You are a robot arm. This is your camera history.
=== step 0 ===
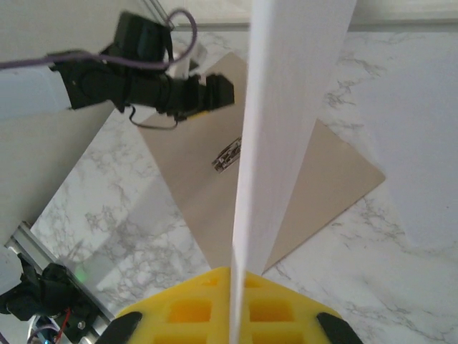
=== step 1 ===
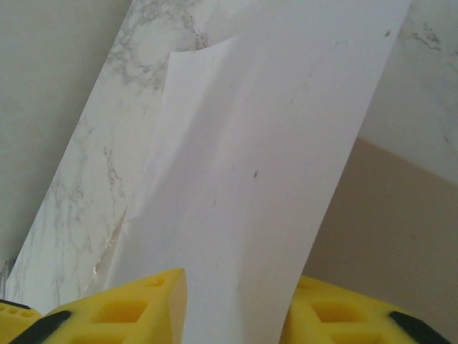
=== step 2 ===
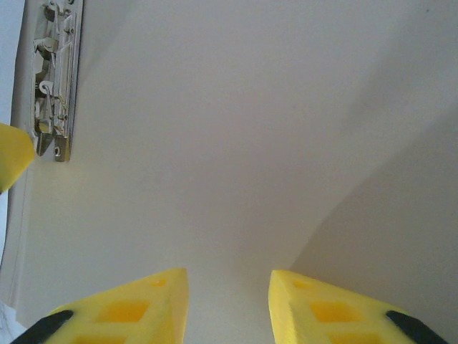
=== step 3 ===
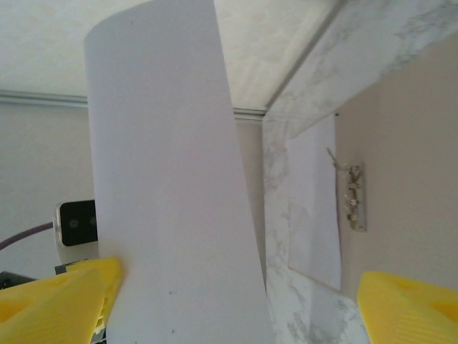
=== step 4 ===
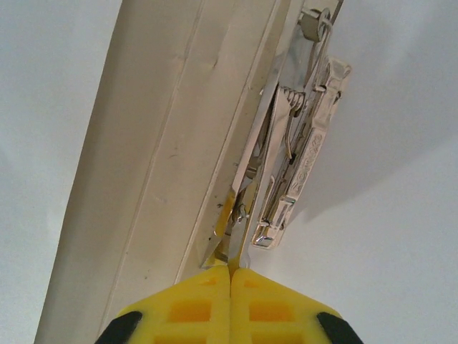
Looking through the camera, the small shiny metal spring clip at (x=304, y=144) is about 96mm away.
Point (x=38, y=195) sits 84mm from the camera.
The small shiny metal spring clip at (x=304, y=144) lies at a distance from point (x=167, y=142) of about 46mm.
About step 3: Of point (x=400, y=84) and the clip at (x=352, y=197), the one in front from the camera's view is point (x=400, y=84).
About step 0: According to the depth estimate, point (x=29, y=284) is 473mm from the camera.
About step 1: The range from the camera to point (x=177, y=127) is 230mm.
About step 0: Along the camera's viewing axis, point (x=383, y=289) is 359mm out.
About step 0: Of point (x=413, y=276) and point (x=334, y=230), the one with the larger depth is point (x=334, y=230).
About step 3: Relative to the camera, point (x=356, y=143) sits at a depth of 423mm.
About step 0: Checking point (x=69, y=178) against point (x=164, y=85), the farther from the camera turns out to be point (x=69, y=178).
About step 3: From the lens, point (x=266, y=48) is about 629mm away.
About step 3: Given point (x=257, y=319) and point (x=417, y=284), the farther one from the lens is point (x=257, y=319).
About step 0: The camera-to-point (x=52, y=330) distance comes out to 558mm.
